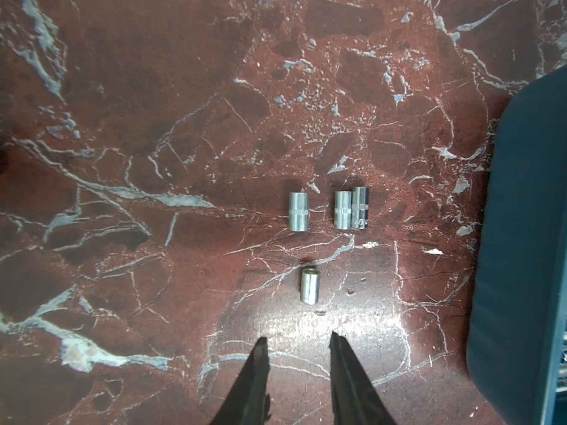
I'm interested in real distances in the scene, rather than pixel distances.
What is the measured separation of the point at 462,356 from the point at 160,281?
0.747 feet

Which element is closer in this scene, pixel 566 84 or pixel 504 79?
pixel 566 84

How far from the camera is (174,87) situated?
154 millimetres

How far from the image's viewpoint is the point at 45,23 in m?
0.149

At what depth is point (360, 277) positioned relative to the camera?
0.549 feet

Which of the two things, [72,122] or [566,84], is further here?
[72,122]

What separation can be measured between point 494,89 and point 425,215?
0.099 meters

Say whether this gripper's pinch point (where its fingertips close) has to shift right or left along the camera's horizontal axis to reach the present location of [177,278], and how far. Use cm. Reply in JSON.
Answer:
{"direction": "left", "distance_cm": 7.7}

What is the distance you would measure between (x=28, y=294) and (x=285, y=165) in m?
0.178

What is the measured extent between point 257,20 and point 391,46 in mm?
90

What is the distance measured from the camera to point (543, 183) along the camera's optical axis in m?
0.115

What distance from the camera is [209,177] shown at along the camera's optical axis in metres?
0.159

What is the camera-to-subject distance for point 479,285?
158 millimetres

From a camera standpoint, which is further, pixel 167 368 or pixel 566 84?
pixel 167 368

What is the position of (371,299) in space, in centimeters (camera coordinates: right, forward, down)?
(6.5, 16.9, 5.9)

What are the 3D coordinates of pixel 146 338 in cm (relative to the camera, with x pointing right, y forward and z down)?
(-8.9, 16.5, 7.8)

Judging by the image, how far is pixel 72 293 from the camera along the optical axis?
162 mm

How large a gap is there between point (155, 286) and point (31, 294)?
7.3cm

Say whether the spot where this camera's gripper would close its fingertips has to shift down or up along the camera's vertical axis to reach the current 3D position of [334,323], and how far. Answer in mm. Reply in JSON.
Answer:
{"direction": "down", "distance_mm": 25}

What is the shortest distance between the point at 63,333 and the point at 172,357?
6.8 cm

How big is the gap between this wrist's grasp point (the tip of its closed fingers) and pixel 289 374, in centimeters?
9.6

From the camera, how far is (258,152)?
0.520 ft

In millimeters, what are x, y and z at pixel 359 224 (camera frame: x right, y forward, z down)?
(51, 153, 7)

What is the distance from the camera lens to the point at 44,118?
153 mm

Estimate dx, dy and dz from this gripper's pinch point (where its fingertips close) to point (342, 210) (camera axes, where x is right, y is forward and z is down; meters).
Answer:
(0.032, 0.059, -0.051)
